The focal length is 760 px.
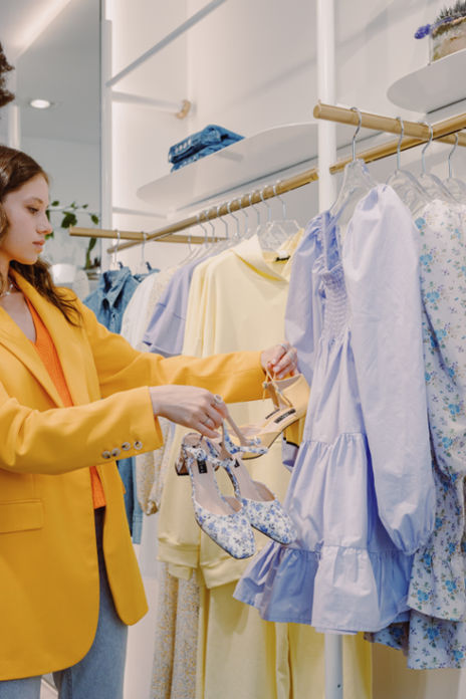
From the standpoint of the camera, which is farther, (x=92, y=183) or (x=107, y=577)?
(x=92, y=183)

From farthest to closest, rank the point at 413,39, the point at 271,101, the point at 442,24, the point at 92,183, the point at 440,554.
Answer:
the point at 92,183 → the point at 271,101 → the point at 413,39 → the point at 442,24 → the point at 440,554

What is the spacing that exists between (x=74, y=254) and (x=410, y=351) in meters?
2.65

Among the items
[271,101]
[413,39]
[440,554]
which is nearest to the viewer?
[440,554]

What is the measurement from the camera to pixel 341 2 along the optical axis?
8.04 feet

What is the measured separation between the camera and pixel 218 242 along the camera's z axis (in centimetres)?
251

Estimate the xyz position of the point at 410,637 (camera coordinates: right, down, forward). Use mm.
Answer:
(335, 544, 1443)

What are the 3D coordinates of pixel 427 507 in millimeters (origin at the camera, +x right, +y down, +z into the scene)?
(348, 283, 1368)

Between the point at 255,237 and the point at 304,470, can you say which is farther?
the point at 255,237

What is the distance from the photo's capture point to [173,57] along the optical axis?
3.43 metres

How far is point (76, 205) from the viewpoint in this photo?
12.4 feet

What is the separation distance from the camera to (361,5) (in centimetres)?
239

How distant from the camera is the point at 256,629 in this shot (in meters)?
1.93

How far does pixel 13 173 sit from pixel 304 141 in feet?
3.44

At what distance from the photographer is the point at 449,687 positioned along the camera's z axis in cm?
192

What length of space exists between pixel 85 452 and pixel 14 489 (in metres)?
0.19

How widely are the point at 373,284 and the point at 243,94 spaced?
1.83m

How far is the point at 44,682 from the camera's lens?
340 centimetres

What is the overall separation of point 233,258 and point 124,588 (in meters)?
0.92

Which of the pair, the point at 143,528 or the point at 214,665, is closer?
the point at 214,665

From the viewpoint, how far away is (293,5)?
8.89ft

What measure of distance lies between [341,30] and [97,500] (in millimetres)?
1733

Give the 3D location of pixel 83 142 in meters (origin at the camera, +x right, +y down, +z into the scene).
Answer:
(-0.73, -1.01, 3.73)
